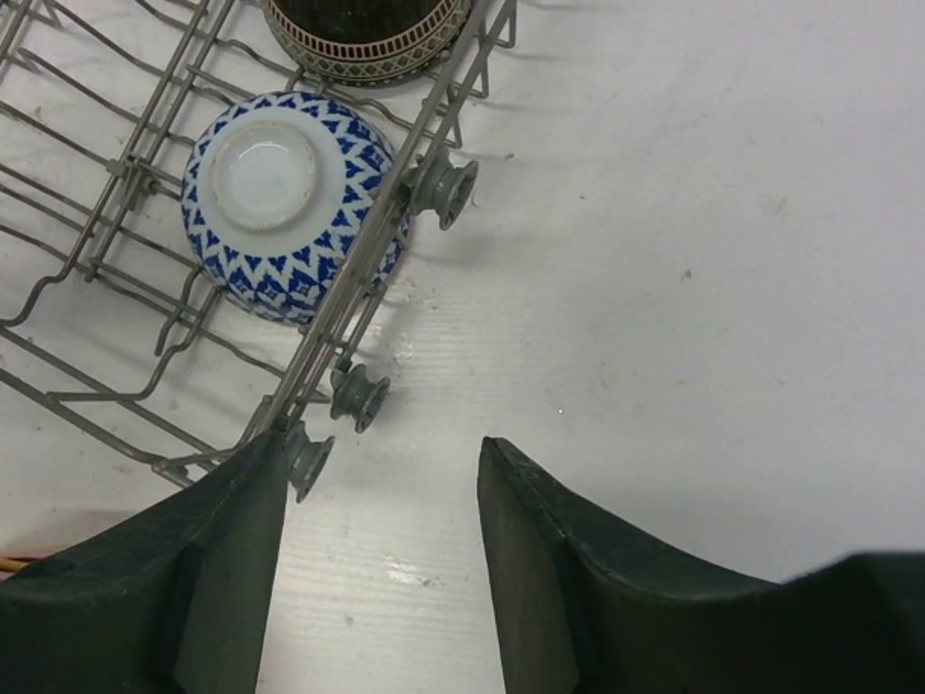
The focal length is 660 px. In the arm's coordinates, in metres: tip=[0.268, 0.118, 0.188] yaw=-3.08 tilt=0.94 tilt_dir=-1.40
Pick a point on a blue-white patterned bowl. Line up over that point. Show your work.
Blue-white patterned bowl: at (287, 163)
Where the gripper would land: (441, 421)
Offset right in the image ≈ -0.064 m
Offset up in the image ≈ 0.116 m
Image right, in the arm's axes = (cos(yaw), sin(yaw)) = (cos(-3.08), sin(-3.08)) = (-0.998, -0.062)
Image up, in the arm's axes = (-sin(yaw), cos(yaw)) = (0.062, -0.998)
Move = offset right * image right + offset up * image up = -0.064 * (-0.998, -0.062) + 0.116 * (0.062, -0.998) = (0.071, -0.112) m
New position = tip + move = (0.268, 0.118) + (0.071, -0.112) = (0.339, 0.006) m
Length of the move = sqrt(0.071^2 + (-0.112)^2) = 0.133 m
Lined up already (within 0.02 m)? 0.133 >= 0.02, so no
